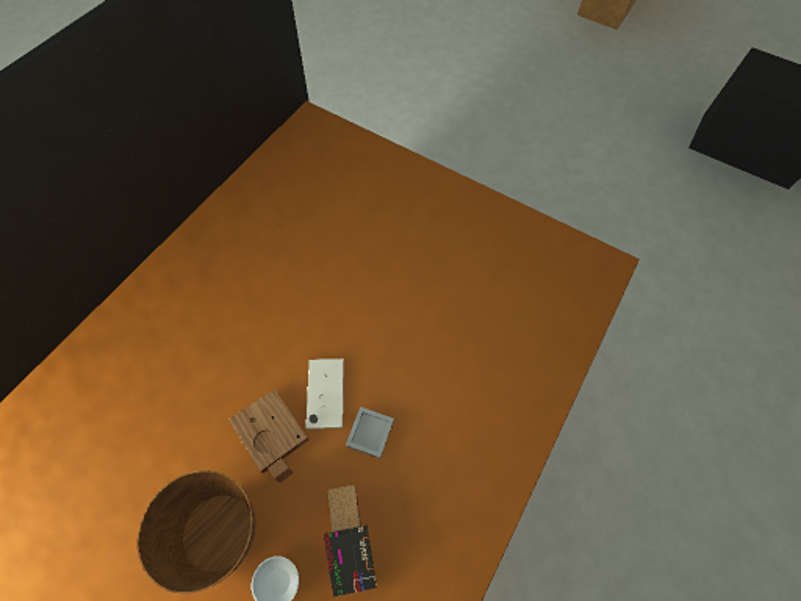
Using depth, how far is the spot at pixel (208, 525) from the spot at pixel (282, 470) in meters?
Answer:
0.190
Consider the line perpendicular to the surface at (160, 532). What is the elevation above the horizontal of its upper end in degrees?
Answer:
12
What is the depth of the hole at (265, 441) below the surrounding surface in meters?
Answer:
0.009
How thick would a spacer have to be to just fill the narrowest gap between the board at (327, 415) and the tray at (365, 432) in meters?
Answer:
0.022
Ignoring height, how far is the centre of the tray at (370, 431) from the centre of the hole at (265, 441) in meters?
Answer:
0.226
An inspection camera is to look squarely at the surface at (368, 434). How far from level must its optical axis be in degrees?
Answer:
90
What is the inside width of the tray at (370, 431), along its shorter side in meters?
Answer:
0.062
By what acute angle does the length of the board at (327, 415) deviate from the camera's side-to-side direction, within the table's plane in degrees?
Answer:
88
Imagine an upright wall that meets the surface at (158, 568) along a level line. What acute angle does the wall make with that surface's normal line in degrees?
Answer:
81
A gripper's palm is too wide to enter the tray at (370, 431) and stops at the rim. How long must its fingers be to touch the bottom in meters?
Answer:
0.013
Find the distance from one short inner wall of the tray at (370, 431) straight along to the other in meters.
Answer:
0.071
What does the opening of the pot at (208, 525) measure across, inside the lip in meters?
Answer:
0.195
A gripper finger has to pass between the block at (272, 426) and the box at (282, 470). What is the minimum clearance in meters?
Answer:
0.013
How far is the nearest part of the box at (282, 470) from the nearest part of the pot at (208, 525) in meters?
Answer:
0.058
